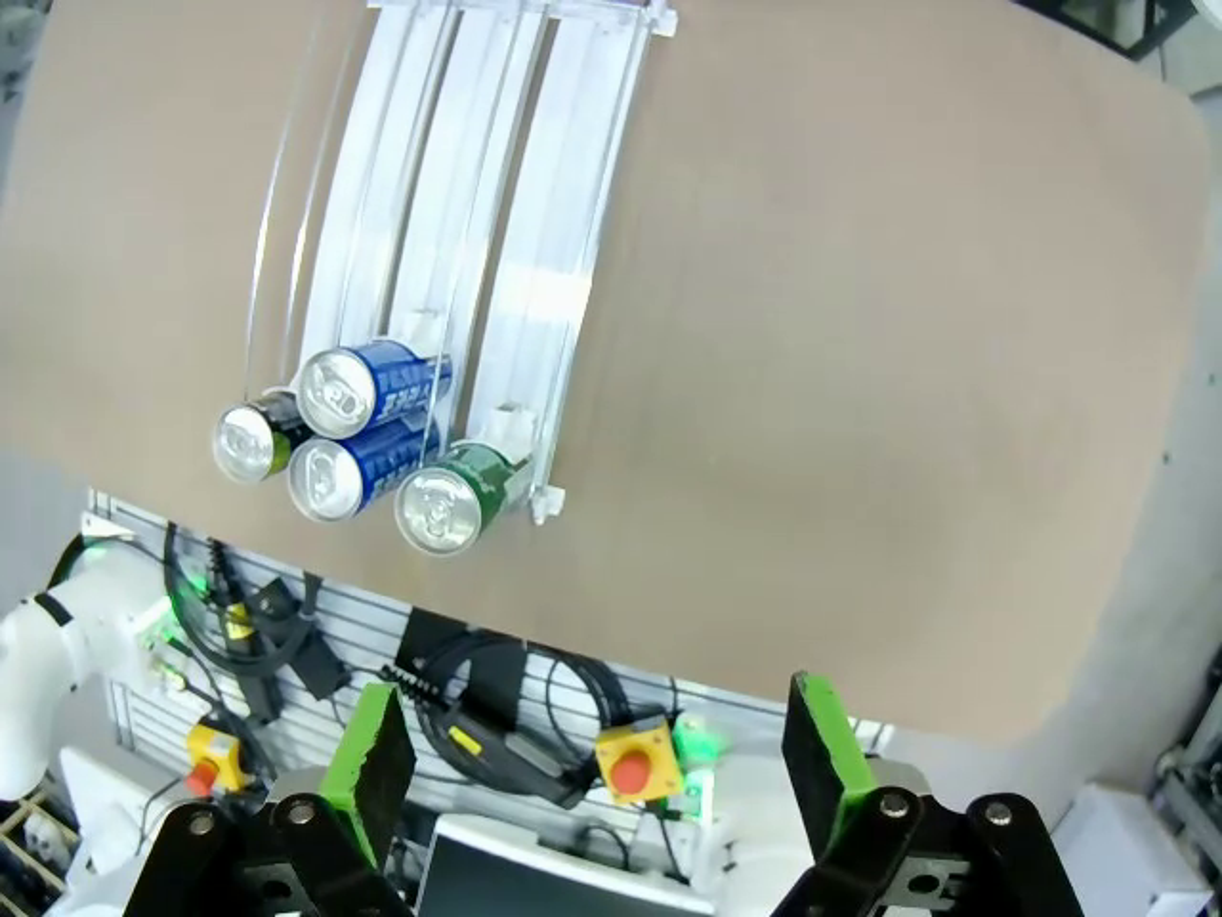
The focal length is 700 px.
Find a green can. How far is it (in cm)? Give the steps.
Position in the image: (451, 497)
Endpoints: (429, 464), (487, 525)
Span in the image = √((487 - 429)² + (525 - 464)²) = 84 px
Physical span ≈ 4.7 cm
Depth = focal length × physical span / span in the image = 700 × 4.7 / 84 = 39.2 cm
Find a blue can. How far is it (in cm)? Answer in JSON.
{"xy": [337, 478], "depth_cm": 38.4}
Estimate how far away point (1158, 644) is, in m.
1.383
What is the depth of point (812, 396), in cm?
47.8
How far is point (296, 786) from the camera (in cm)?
9.6
